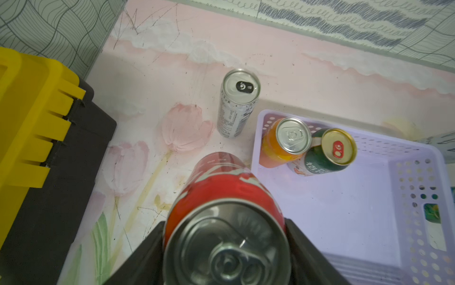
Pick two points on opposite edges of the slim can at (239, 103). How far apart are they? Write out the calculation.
True size ≈ 4.9 cm
Opposite edges: (220, 99), (253, 107)
Size in pixels = sqrt((253 - 220)^2 + (107 - 99)^2) = 34 px
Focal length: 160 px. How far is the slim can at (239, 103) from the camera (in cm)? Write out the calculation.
Depth = focal length * true size / size in pixels = 160 * 4.9 / 34 = 23.1 cm
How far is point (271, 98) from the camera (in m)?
0.39
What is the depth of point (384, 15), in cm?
40.8
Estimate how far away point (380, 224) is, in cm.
32.3
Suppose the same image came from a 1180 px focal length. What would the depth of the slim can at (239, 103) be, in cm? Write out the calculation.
Depth = focal length * true size / size in pixels = 1180 * 4.9 / 34 = 170.1 cm
